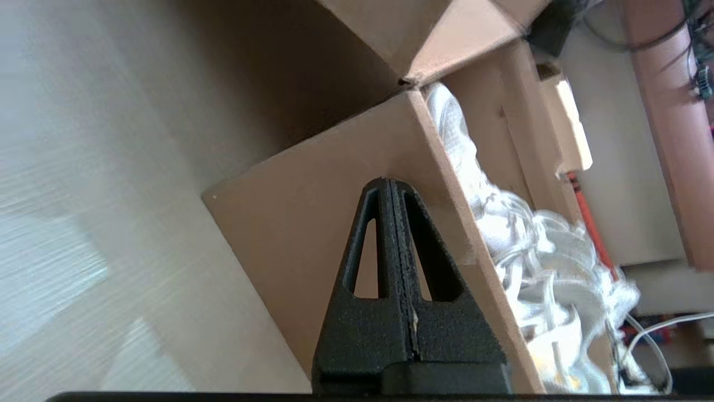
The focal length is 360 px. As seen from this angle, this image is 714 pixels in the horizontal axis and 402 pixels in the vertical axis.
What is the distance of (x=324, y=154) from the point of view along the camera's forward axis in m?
0.152

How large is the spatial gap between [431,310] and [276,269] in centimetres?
13.1

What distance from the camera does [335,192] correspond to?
0.157 m

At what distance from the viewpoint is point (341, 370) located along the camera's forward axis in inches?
2.67

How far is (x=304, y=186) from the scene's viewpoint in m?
0.165

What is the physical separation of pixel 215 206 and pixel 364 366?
0.511ft

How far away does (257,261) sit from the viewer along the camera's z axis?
0.201 meters

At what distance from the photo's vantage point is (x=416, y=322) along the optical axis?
3.02 inches

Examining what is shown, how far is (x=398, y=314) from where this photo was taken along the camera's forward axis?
0.259 ft

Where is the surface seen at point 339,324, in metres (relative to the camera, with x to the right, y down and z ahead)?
(-0.004, 0.025, 0.078)

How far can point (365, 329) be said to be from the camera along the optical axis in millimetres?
76

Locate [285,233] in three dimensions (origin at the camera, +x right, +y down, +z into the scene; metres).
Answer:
(-0.037, 0.014, 0.183)

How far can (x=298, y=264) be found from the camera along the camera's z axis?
7.33 inches

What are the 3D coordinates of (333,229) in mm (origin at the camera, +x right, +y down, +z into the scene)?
(-11, 11, 167)

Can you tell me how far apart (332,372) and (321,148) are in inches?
3.99
